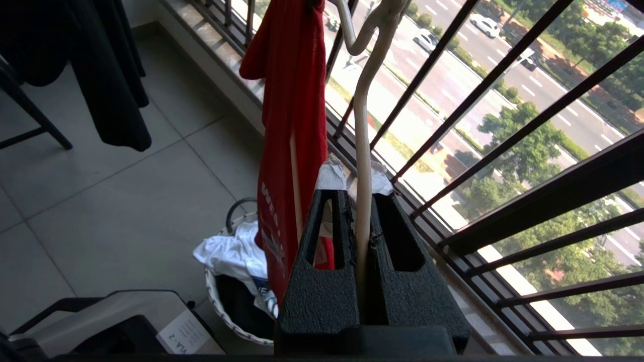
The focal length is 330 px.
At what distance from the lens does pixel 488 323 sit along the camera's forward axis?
107.2 centimetres
